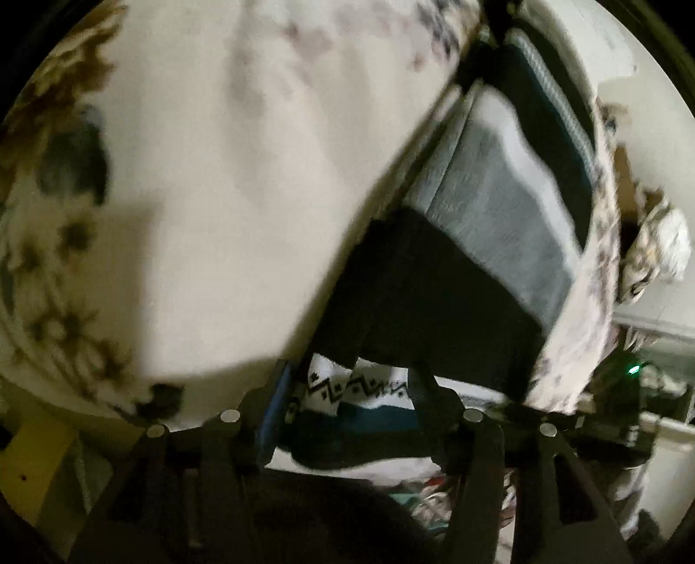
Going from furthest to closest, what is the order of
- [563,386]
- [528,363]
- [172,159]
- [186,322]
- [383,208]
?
1. [563,386]
2. [528,363]
3. [383,208]
4. [186,322]
5. [172,159]

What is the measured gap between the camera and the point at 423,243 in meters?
0.13

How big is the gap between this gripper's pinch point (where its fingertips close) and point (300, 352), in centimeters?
2.5

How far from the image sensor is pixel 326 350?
0.399 ft

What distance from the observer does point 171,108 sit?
0.247 ft

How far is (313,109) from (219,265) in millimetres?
83

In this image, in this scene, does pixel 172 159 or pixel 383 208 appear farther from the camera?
pixel 383 208

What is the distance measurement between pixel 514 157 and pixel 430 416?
17.7 cm

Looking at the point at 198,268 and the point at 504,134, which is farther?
the point at 504,134

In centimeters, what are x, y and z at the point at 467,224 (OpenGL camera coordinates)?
(6.9, 4.0, -14.1)

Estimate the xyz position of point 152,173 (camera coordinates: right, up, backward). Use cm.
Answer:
(-8.4, 5.1, -8.2)

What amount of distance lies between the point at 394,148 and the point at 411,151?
1.2 cm

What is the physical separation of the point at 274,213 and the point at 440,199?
85 millimetres

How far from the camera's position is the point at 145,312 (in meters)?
0.10

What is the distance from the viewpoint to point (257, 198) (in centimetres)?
10.6

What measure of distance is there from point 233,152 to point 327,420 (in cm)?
13.4

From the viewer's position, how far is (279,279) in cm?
11.9

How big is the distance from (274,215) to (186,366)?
8.4 centimetres

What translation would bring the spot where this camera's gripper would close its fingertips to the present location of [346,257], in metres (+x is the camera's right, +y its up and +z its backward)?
(-0.001, 0.052, 0.000)

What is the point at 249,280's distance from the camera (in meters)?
0.11

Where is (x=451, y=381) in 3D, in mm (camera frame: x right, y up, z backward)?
(67, -58, -159)

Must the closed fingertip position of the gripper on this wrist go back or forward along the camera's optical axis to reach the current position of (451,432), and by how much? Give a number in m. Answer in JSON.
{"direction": "back", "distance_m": 0.060}

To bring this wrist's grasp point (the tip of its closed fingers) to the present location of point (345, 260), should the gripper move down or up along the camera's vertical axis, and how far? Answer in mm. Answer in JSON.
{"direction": "up", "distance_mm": 51}

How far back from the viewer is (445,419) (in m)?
0.08

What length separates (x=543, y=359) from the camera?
0.801 ft

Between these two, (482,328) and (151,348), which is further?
(482,328)

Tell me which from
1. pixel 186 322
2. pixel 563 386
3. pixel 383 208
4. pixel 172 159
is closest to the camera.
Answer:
pixel 172 159
